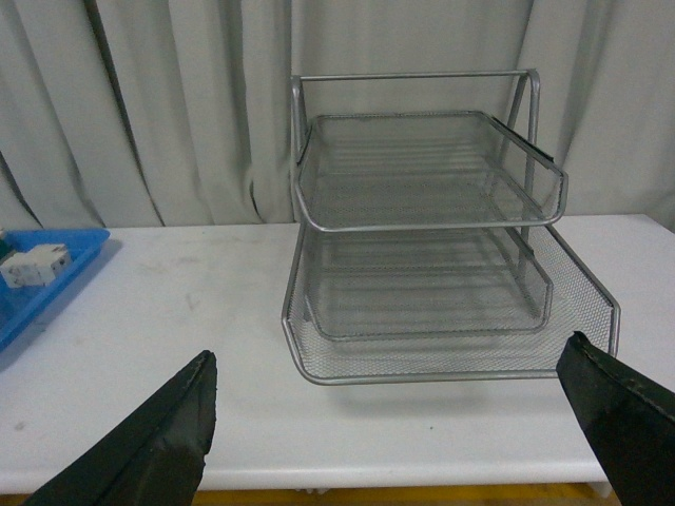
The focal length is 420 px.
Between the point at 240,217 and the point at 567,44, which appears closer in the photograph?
the point at 567,44

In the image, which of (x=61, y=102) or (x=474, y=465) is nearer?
(x=474, y=465)

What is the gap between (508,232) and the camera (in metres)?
0.55

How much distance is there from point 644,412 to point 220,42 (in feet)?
2.04

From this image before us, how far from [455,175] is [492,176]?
0.10m

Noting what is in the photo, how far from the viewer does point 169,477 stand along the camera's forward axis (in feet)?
0.25

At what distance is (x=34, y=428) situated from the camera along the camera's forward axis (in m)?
0.40

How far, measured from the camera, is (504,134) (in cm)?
55.4

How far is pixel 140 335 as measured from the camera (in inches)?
20.10

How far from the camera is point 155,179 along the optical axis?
27.03 inches

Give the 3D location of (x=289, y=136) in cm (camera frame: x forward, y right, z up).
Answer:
(64.5, -7.4, 18.7)

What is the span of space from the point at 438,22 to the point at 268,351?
0.50 m

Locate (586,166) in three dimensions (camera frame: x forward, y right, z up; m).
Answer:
(0.661, 0.395, 0.146)

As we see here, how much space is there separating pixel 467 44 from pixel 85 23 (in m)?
0.52

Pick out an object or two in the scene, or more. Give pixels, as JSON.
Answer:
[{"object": "rack", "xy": [422, 228]}]

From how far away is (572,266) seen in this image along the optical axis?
379 millimetres

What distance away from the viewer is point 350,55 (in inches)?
23.77

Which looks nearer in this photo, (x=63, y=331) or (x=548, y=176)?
(x=548, y=176)
